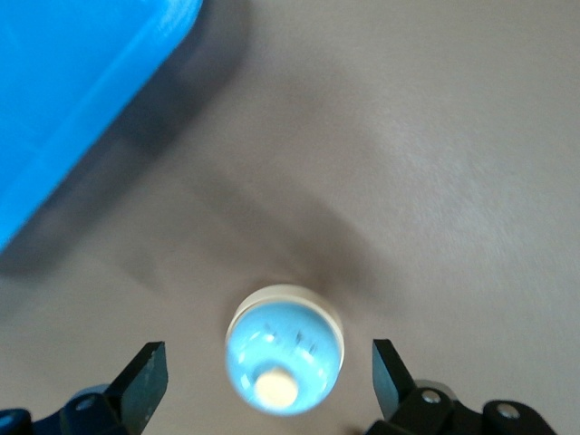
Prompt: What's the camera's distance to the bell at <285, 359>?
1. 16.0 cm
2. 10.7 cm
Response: 1.

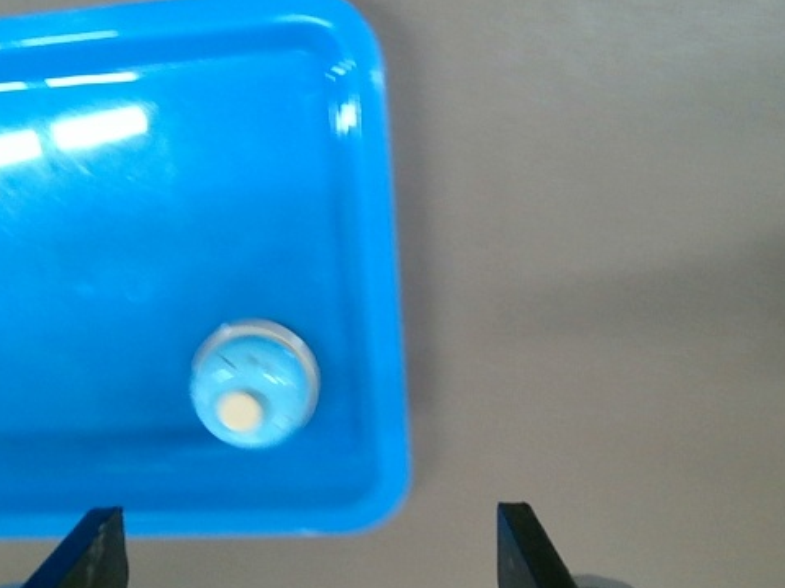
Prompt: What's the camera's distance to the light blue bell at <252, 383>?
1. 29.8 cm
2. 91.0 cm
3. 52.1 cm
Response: 1.

